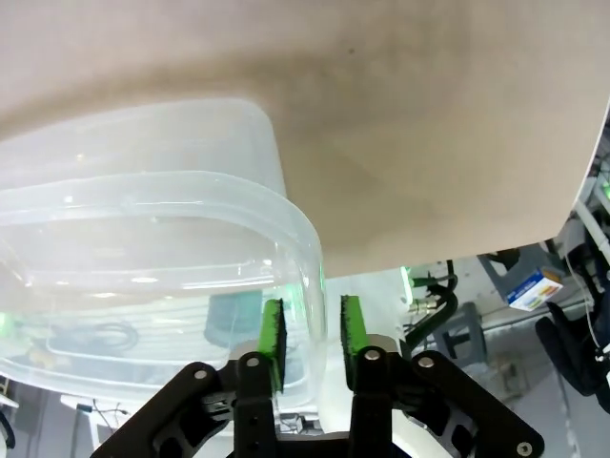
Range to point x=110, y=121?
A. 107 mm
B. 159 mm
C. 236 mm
B

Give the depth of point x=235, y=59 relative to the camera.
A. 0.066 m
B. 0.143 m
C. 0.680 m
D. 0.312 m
B

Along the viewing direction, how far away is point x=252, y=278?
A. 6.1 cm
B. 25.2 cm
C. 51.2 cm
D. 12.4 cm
B

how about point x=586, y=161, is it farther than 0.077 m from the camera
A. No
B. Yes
B

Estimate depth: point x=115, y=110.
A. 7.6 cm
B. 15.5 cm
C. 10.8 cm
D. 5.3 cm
B

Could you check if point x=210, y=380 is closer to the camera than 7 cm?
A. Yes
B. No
B

